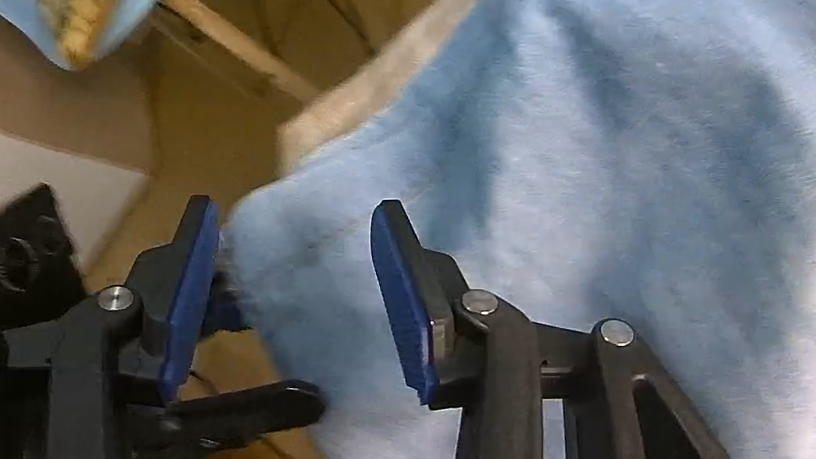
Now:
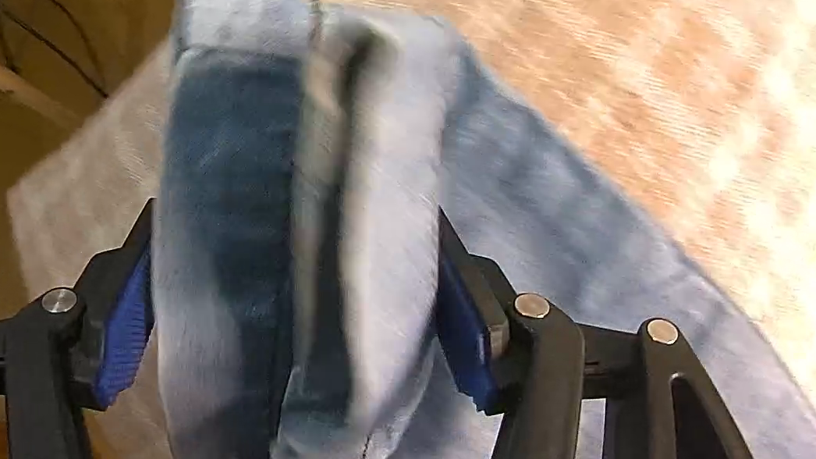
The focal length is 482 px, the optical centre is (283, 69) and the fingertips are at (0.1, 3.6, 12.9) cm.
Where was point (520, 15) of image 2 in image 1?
out of view
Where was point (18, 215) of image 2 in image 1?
[293, 151]
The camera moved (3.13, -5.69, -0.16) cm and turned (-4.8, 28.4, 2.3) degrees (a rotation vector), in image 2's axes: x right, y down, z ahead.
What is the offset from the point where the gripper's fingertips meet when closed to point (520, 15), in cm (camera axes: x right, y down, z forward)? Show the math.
Match in image 1: out of view, so can't triangulate
Depth ≈ 14.7 cm
Right of the camera ≈ 8.0 cm
Down from the camera ≈ -1.8 cm
From the fingertips = (right, down, depth) - fingertips = (8.0, -1.8, 14.7) - (0.1, 3.6, 12.9) = (7.9, -5.4, 1.8) cm
Would closing now pinch that exact spot? no
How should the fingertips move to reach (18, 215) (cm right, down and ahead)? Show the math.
Match in image 1: (293, 151)
Lens distortion: too large to triangulate
Depth ≈ 24.0 cm
Right of the camera ≈ -15.4 cm
Down from the camera ≈ 8.5 cm
From the fingertips = (right, down, depth) - fingertips = (-15.4, 8.5, 24.0) - (0.1, 3.6, 12.9) = (-15.5, 4.9, 11.1) cm
Would closing now pinch that exact spot? no
